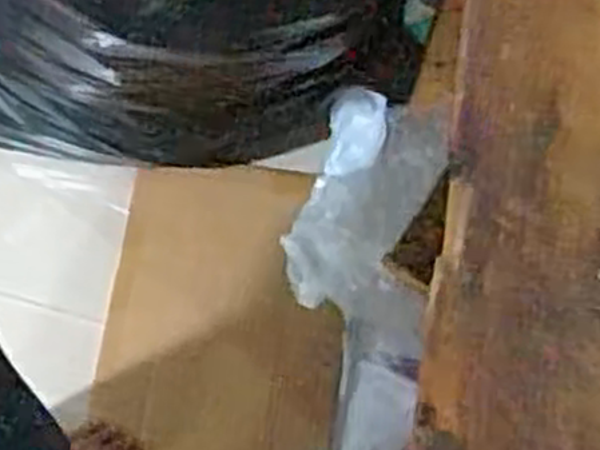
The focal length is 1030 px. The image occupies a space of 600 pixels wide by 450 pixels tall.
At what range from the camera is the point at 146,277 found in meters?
1.33

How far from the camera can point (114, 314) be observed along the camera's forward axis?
1.33 meters

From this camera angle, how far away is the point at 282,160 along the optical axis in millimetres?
1340

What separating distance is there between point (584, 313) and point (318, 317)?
0.72m

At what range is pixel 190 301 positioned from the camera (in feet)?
4.32

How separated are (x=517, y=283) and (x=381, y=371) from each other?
26.77 inches

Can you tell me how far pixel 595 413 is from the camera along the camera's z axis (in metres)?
0.57

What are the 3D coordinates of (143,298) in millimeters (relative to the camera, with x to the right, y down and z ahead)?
(-205, 96, 1326)

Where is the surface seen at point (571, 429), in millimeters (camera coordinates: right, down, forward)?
(145, 110, 567)

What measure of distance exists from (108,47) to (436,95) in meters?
0.44

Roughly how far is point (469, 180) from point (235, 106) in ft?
1.67

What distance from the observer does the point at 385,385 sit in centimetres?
124.3

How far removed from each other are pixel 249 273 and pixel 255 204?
0.287 feet

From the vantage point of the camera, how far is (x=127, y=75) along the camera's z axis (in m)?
0.99

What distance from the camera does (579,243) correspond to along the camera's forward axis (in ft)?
1.93

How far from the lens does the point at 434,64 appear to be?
1.15 meters

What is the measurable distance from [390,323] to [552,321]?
0.66 meters

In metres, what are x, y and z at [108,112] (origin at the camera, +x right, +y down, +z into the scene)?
(-0.214, -0.125, 1.132)
